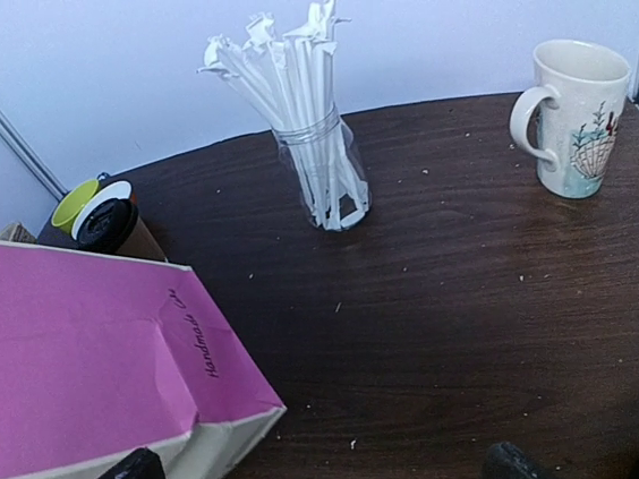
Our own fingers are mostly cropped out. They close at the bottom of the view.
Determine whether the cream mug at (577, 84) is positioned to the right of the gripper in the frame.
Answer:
Yes
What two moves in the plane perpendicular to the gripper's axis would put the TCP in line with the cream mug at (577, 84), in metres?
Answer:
right: 0.20 / up: 0.13
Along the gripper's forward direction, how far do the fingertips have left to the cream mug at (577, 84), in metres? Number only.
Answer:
0.21
